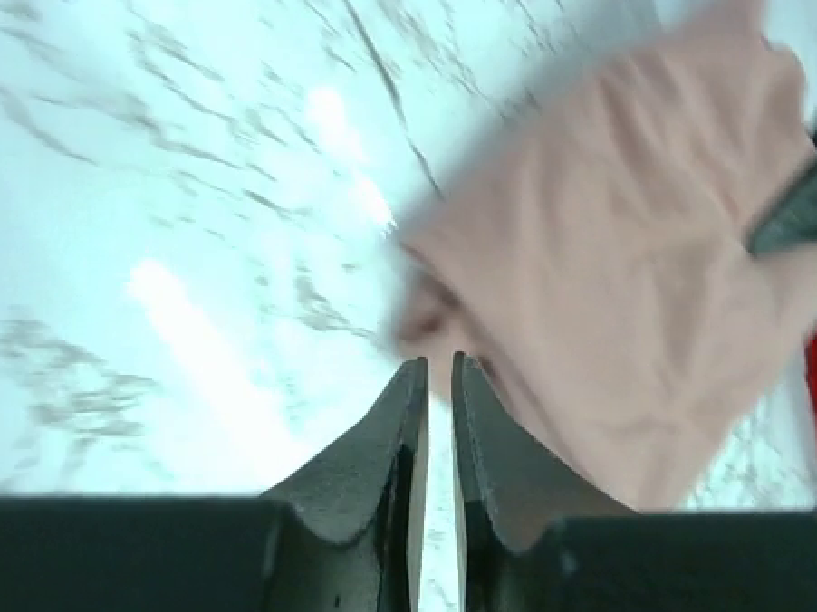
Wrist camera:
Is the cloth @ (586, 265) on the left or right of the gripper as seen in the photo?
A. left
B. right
B.
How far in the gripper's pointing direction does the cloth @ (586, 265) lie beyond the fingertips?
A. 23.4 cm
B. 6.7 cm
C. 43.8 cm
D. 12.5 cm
D.
